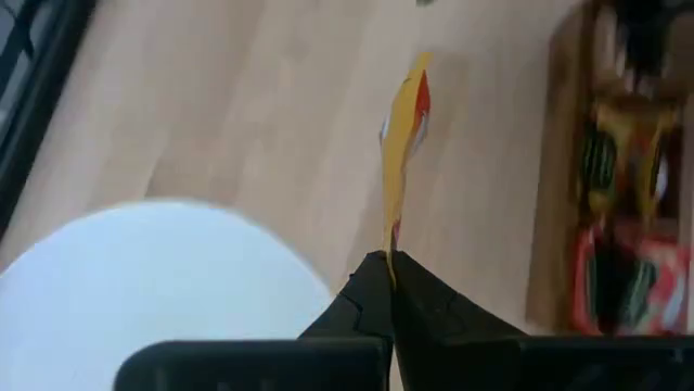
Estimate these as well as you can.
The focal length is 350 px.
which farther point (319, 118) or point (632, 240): Point (319, 118).
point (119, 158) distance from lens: 31 centimeters.
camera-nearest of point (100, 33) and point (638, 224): Point (638, 224).
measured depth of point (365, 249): 29 centimeters.
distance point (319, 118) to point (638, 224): 24 centimeters.
